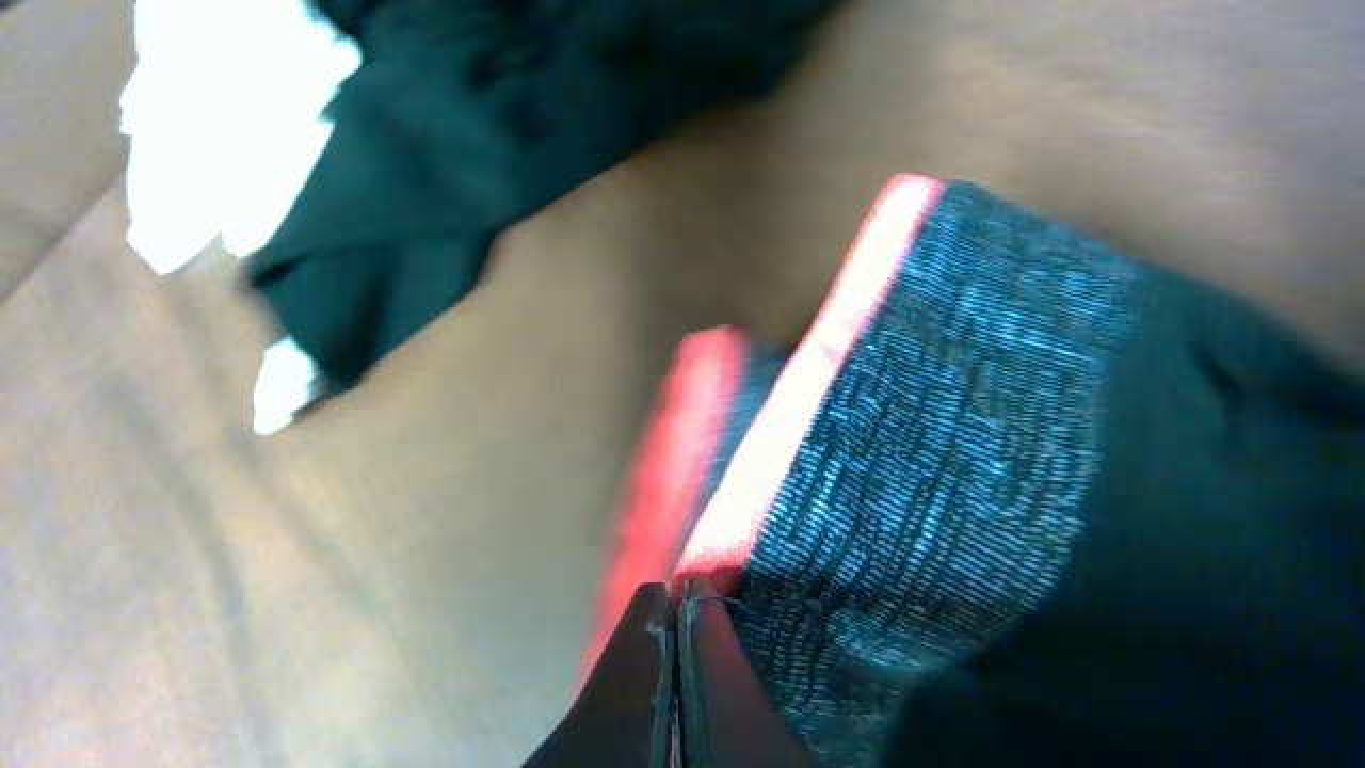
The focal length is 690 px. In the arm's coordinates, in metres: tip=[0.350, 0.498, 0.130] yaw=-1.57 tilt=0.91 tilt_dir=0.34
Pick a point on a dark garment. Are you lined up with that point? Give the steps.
Dark garment: at (1135, 534)
Going straight down, the gripper lands at: (853, 660)
Offset right in the image ≈ 0.079 m
Offset up in the image ≈ 0.030 m
Image right, in the arm's axes = (cos(yaw), sin(yaw)) = (cos(-1.57), sin(-1.57)) = (0.001, -1.000)
Image up, in the arm's axes = (-sin(yaw), cos(yaw)) = (1.000, 0.001)
Move = offset right × image right + offset up × image up = 0.079 × (0.001, -1.000) + 0.030 × (1.000, 0.001) = (0.030, -0.079) m
Goal = tip + move = (0.350, 0.498) + (0.030, -0.079) = (0.380, 0.419) m
Distance to move = √(0.030² + (-0.079)²) = 0.085 m
Lined up (within 0.02 m)? 0.085 ≥ 0.02, so no
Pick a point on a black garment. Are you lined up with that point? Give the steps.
Black garment: at (504, 97)
Going straight down, the gripper lands at: (853, 660)
Offset right in the image ≈ -0.128 m
Offset up in the image ≈ 0.238 m
Image right, in the arm's axes = (cos(yaw), sin(yaw)) = (cos(-1.57), sin(-1.57)) = (0.001, -1.000)
Image up, in the arm's axes = (-sin(yaw), cos(yaw)) = (1.000, 0.001)
Move = offset right × image right + offset up × image up = -0.128 × (0.001, -1.000) + 0.238 × (1.000, 0.001) = (0.238, 0.128) m
Goal = tip + move = (0.350, 0.498) + (0.238, 0.128) = (0.588, 0.626) m
Distance to move = √(0.238² + 0.128²) = 0.270 m
Lined up (within 0.02 m)? 0.270 ≥ 0.02, so no
